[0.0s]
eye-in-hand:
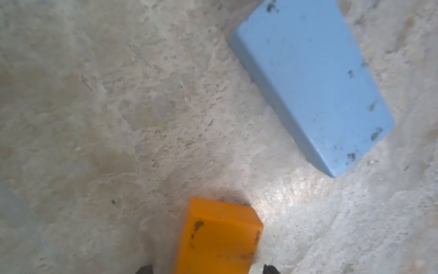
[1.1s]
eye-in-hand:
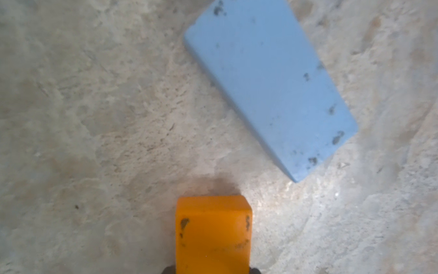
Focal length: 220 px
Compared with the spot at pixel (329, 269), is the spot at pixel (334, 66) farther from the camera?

No.

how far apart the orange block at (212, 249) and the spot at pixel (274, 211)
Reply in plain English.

The distance of the orange block at (212, 249) from the spot at pixel (274, 211) is about 34 mm.

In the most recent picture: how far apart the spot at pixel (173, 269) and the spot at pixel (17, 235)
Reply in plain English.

The segment joining the spot at pixel (173, 269) and the spot at pixel (17, 235) has a length of 64 mm.

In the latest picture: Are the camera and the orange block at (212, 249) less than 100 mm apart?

Yes.

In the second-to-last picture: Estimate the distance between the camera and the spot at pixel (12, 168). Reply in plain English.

Measured from the camera, the spot at pixel (12, 168) is 74 mm away.

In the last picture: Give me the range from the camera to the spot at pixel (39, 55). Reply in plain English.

The camera sees the spot at pixel (39, 55) at a depth of 71 mm.

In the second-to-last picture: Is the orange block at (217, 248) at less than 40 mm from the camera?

No.

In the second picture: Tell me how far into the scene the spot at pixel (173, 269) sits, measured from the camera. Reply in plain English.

The spot at pixel (173, 269) sits 86 mm from the camera.

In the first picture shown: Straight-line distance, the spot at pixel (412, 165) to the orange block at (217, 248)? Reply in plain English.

Measured point to point, the spot at pixel (412, 165) and the orange block at (217, 248) are 98 mm apart.

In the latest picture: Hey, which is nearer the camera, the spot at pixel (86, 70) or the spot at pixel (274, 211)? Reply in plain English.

Between the spot at pixel (86, 70) and the spot at pixel (274, 211), the lens is nearest to the spot at pixel (86, 70).

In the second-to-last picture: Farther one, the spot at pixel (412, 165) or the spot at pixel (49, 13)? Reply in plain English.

Between the spot at pixel (412, 165) and the spot at pixel (49, 13), the one lying at greater depth is the spot at pixel (412, 165).

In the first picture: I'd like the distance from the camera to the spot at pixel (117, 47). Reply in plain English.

The camera is separated from the spot at pixel (117, 47) by 74 mm.

